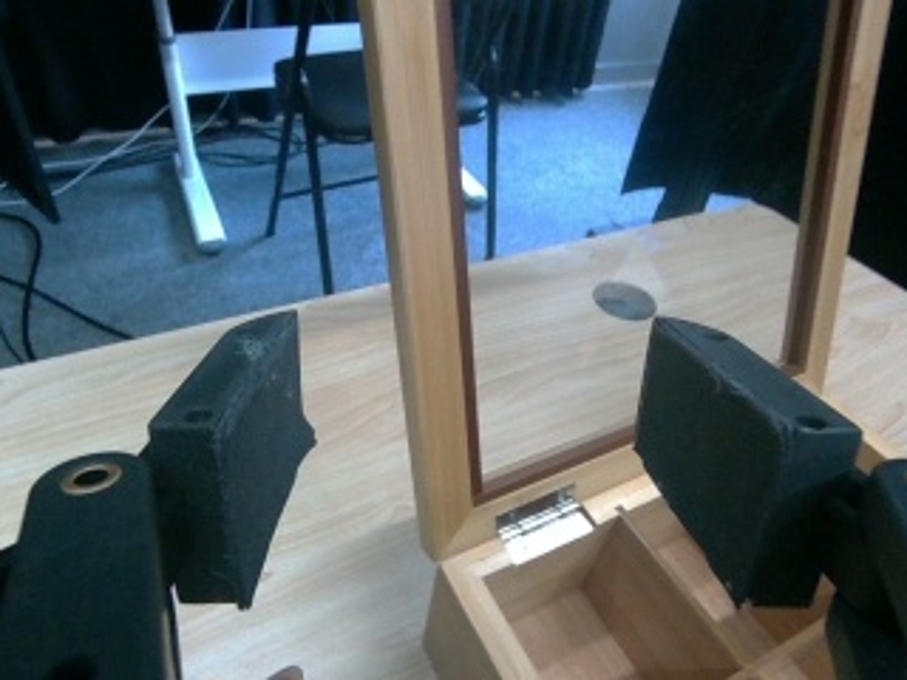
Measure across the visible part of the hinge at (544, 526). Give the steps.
Real span ≈ 1.9 cm
Endpoints: (533, 502), (555, 549)
Span in pixels = √((555 - 533)² + (549 - 502)²) = 52 px
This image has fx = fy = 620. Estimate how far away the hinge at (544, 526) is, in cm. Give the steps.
Depth = focal length × real span / span in pixels = 620 × 1.9 / 52 = 22.7 cm
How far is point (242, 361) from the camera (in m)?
0.085
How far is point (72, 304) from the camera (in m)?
1.317
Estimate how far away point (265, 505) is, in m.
0.084
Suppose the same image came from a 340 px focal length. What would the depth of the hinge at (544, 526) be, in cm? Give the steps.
Depth = focal length × real span / span in pixels = 340 × 1.9 / 52 = 12.4 cm
